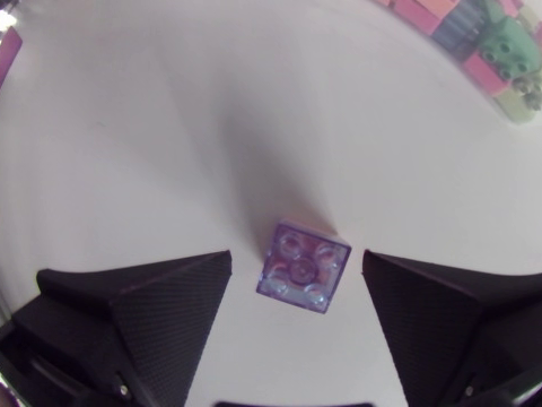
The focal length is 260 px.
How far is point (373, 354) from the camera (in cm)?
13.2
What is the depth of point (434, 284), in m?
0.06
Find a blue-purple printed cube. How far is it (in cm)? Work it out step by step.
Pixel: (306, 259)
Opposite edges: (268, 255), (339, 278)
Apparent span = √((339 - 268)² + (278 - 255)²) = 75 px
True span ≈ 3.0 cm
Distance = focal length · true span / apparent span = 260 · 3.0 / 75 = 10.4 cm
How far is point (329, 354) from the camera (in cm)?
13.3
